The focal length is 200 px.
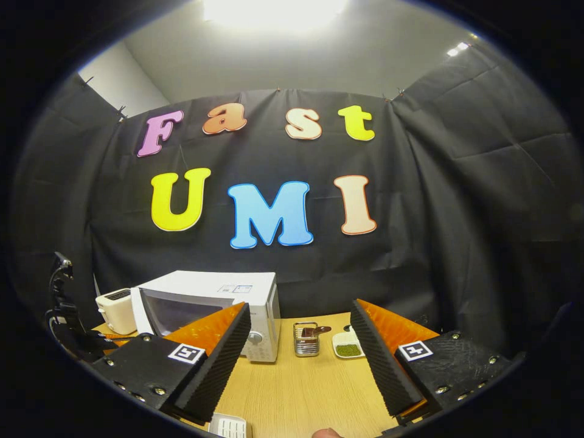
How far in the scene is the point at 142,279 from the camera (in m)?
0.695

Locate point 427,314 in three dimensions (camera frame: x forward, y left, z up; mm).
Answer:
(649, -633, -511)

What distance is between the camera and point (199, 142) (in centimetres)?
82.2

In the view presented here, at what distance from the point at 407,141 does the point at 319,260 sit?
84.6 cm

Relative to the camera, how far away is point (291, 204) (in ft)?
2.702

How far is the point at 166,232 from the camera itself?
74.5 cm

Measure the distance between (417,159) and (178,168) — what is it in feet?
3.852

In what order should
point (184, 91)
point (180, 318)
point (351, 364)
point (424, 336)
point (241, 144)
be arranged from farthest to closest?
point (184, 91) → point (241, 144) → point (180, 318) → point (351, 364) → point (424, 336)

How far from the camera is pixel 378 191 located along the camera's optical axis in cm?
84.6

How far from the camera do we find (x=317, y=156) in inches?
33.81

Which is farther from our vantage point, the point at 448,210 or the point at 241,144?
the point at 241,144

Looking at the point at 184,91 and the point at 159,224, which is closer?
the point at 159,224

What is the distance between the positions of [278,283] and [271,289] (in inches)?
9.61

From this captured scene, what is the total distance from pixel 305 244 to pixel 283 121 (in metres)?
0.690

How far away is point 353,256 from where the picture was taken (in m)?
0.802

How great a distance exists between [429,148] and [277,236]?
0.860 m

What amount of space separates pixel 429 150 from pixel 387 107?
0.462m

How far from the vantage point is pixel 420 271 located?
2.396ft

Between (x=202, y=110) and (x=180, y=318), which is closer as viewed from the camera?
(x=180, y=318)

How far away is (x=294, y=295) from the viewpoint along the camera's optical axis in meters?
0.768

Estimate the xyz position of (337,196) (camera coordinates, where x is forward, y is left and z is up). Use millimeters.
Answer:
(839, -203, 112)

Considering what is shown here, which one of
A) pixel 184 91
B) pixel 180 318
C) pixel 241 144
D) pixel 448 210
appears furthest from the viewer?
pixel 184 91

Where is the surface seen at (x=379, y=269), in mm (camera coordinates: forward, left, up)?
(788, -392, -256)
